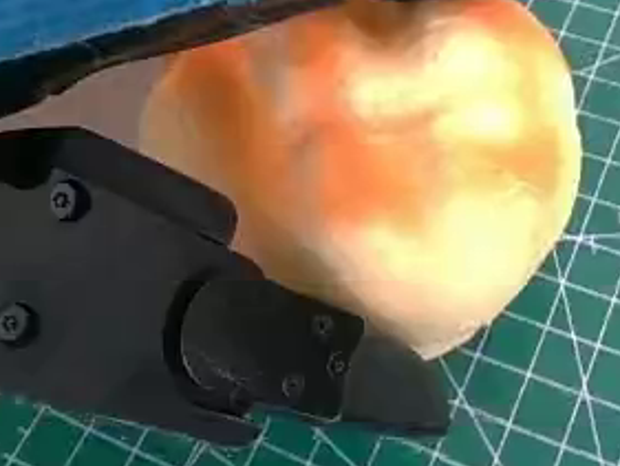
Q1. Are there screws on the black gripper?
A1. Yes, several screws can be seen on it.

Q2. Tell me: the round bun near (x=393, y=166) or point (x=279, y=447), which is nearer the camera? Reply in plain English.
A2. The closer one is the round bun near (x=393, y=166).

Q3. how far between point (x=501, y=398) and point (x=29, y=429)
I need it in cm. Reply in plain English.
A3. Around 8.3 centimeters, point to point.

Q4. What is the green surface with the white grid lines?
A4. A cutting mat

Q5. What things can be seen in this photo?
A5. There is a black gripper, a rounded orange and cream object that looks like a bun, a green mat with white lines, and part of something blue with a dark edge.

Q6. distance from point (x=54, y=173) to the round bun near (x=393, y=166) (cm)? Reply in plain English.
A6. About 5.1 centimeters.

